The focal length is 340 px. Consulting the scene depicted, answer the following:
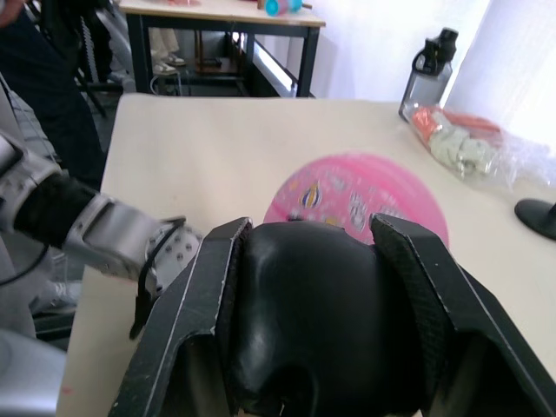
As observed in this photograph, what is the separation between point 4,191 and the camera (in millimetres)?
267

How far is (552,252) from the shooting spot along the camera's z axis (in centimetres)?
48.9

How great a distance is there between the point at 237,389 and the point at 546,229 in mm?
613

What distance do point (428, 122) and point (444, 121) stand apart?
0.031m

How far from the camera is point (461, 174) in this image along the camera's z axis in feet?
2.028

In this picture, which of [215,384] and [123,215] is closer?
[215,384]

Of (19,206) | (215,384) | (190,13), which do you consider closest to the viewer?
(215,384)

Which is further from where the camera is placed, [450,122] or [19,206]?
[450,122]

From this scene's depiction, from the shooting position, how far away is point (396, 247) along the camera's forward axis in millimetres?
77

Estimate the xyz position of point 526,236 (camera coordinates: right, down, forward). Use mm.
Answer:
(382, 46, 511)

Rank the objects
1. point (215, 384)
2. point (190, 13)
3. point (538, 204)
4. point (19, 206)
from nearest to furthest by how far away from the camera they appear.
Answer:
point (215, 384) → point (19, 206) → point (538, 204) → point (190, 13)

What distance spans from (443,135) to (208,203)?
0.469 m

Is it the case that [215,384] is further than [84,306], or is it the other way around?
[84,306]

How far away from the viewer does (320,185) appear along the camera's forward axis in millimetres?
282

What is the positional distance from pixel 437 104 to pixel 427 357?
0.829 metres

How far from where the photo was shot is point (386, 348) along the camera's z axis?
0.063 meters

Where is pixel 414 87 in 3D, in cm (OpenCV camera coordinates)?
(31.1, -27.1, 76.1)

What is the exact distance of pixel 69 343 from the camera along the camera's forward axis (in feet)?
1.002

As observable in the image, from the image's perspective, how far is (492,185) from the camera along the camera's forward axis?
23.13 inches

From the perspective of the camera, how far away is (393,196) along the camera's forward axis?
26.7 cm

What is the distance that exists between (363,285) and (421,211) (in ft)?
0.729

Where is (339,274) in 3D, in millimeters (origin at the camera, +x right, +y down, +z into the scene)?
(13, 14, 71)
